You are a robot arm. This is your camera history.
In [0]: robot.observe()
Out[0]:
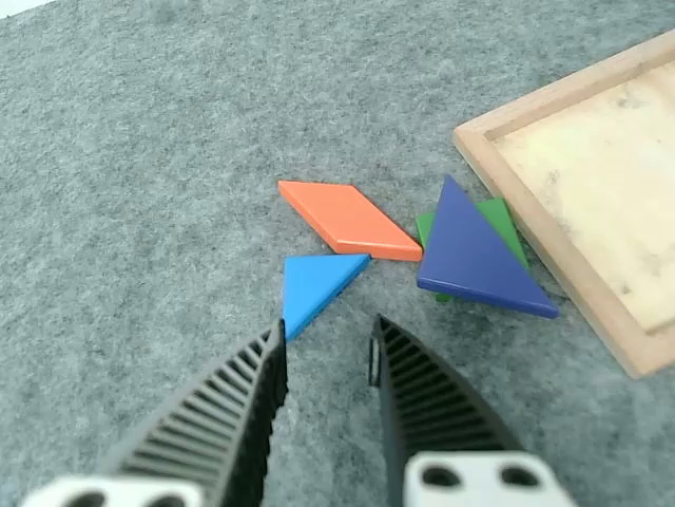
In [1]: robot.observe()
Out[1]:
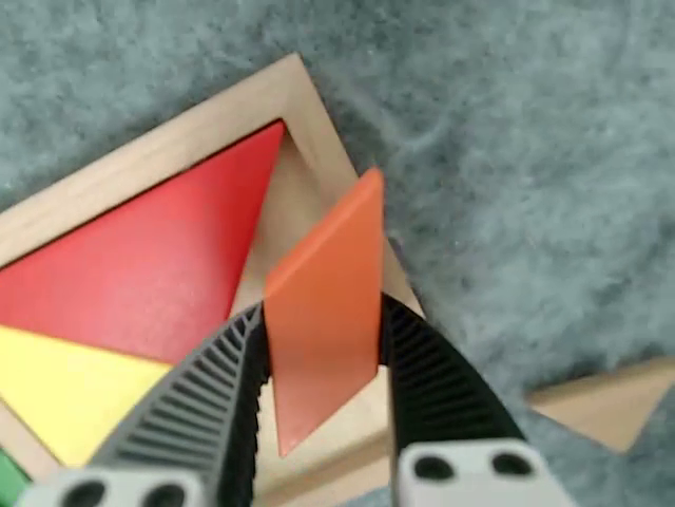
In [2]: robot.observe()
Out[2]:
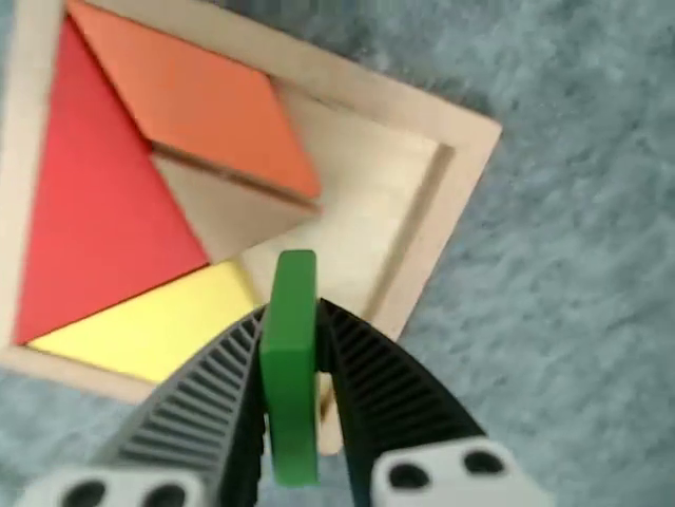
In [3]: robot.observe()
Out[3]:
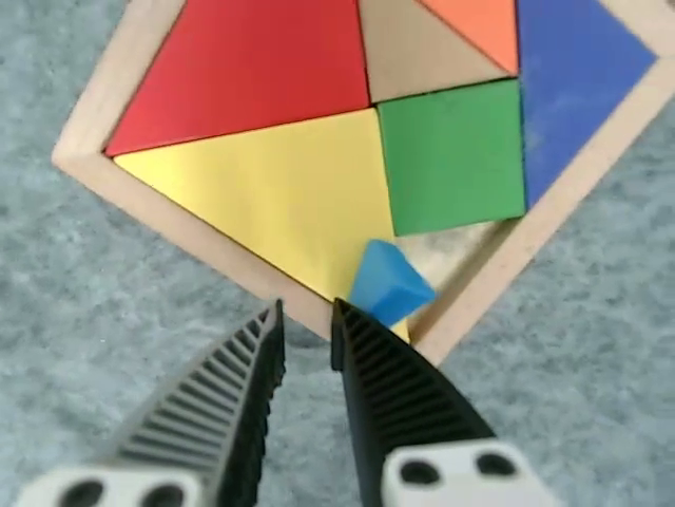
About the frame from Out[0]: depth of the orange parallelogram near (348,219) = 187 mm
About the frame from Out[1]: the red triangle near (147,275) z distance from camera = 116 mm
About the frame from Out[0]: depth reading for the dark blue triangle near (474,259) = 163 mm
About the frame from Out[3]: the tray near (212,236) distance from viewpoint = 126 mm
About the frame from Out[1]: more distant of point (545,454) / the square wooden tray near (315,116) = point (545,454)
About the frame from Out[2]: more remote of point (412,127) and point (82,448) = point (82,448)
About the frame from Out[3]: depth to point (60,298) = 148 mm
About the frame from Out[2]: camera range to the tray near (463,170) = 124 mm
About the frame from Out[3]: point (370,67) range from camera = 115 mm
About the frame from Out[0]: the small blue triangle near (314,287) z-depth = 178 mm
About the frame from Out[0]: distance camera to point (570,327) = 163 mm
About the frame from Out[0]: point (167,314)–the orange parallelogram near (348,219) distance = 78 mm
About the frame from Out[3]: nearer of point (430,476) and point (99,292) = point (430,476)
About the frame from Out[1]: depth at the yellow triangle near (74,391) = 128 mm
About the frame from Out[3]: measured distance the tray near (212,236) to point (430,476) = 80 mm
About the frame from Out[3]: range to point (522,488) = 69 mm
